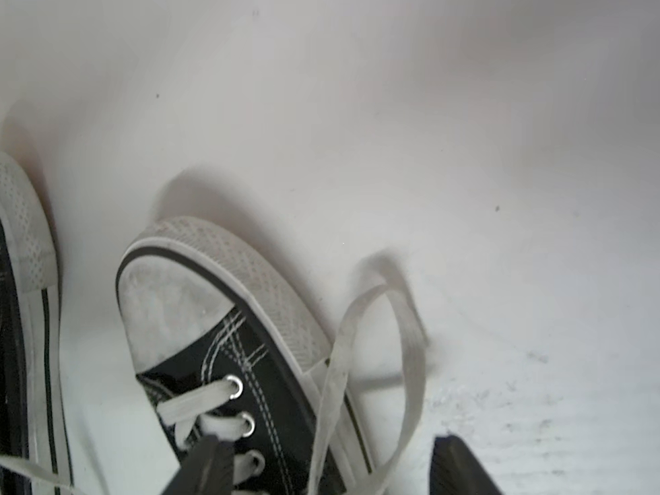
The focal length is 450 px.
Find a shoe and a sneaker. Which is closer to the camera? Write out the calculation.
Shoe: at (9, 380), depth ≈ 28.8 cm
Sneaker: at (243, 374), depth ≈ 18.2 cm
Comparison: 18.2 < 28.8
Closer to the camera: sneaker
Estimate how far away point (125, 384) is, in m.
0.277
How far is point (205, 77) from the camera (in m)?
0.221
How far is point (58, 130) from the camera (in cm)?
29.2
